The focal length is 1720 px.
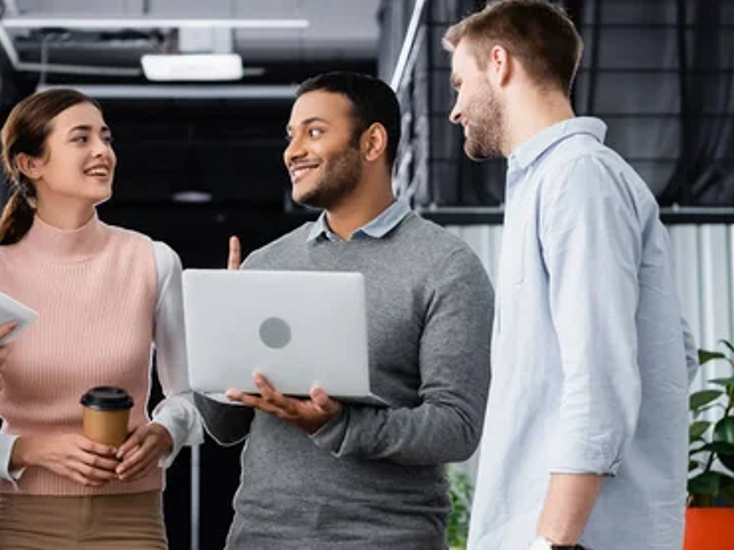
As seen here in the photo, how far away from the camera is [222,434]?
2.72 meters

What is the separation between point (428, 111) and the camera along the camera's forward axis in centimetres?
777

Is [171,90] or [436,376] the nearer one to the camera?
[436,376]

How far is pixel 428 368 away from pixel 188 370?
355 mm

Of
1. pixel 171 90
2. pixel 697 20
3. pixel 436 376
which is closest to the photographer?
pixel 436 376

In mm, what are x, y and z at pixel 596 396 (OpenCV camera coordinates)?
(280, 148, 2104)

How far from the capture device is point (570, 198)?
2.18 m

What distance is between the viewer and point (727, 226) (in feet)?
26.2

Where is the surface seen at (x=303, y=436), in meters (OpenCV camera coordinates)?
(-0.10, 0.24, 2.61)

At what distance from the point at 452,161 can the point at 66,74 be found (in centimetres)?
526

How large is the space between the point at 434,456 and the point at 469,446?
3.0 inches

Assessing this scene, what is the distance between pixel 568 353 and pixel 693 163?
5.73 m

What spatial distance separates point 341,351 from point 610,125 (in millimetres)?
5493

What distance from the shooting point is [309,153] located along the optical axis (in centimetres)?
273

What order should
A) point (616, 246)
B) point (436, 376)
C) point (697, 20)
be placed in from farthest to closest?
point (697, 20) > point (436, 376) > point (616, 246)

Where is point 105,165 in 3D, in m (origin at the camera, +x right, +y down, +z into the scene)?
(-0.42, -0.18, 2.77)

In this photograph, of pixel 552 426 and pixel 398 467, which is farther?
pixel 398 467

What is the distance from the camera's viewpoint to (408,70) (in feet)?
28.3

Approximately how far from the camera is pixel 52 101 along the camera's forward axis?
2.79 meters

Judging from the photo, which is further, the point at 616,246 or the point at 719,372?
the point at 719,372

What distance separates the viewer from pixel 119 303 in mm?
2722

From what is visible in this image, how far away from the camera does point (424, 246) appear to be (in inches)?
106

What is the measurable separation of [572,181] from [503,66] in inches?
9.9
